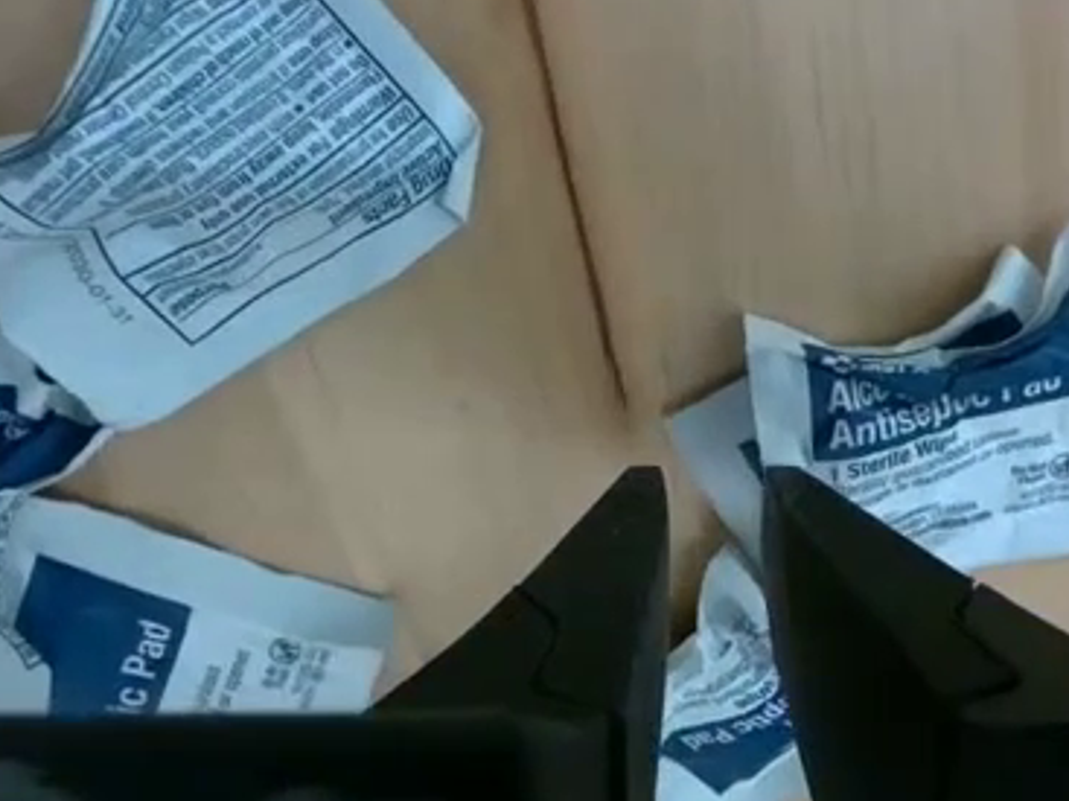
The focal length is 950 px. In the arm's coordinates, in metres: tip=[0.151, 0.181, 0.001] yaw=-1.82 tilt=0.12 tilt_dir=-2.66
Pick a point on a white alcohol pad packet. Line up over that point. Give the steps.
White alcohol pad packet: pixel (723, 665)
Spot straight below the gripper: (726, 466)
Gap right in the picture ≈ 0.000 m
Gap up in the picture ≈ -0.029 m
Picture right, in the arm's axes = (cos(yaw), sin(yaw)) = (cos(-1.82), sin(-1.82)) = (-0.247, -0.969)
Picture up, in the arm's axes = (-sin(yaw), cos(yaw)) = (0.969, -0.247)
Move = gap right × picture right + gap up × picture up = 0.000 × (-0.247, -0.969) + (-0.029) × (0.969, -0.247) = (-0.028, 0.007) m
New position = tip + move = (0.151, 0.181) + (-0.028, 0.007) = (0.123, 0.188) m
Distance to move = √((-0.028)² + 0.007²) = 0.029 m
Lined up before the move (within 0.02 m)? 0.029 ≥ 0.02, so no
